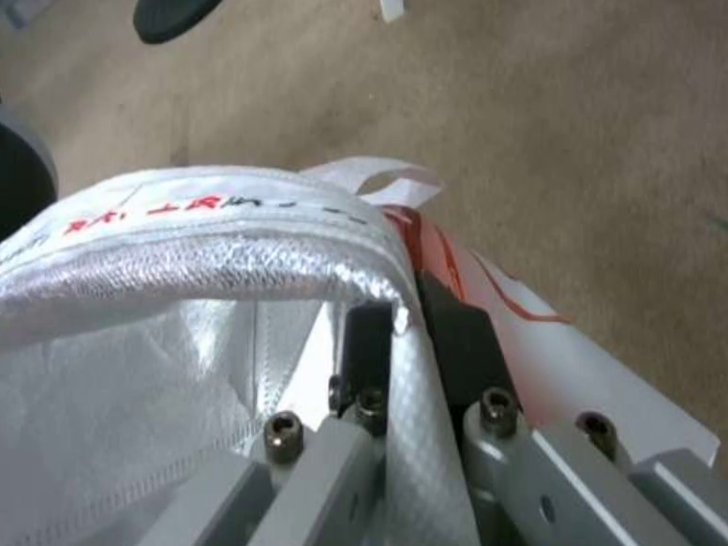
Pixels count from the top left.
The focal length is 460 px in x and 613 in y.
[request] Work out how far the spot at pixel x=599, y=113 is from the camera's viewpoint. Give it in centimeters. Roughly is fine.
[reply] 76 cm from the camera.
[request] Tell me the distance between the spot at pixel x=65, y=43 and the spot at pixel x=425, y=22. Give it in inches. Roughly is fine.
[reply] Approximately 58 in.
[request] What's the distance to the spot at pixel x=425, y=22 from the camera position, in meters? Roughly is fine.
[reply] 1.04 m from the camera.
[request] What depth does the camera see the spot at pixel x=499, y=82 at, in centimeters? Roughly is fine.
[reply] Close to 87 cm.
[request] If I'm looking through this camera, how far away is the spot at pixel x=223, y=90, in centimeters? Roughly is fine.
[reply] Roughly 120 cm from the viewpoint.
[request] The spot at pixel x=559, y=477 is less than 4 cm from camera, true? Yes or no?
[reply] no
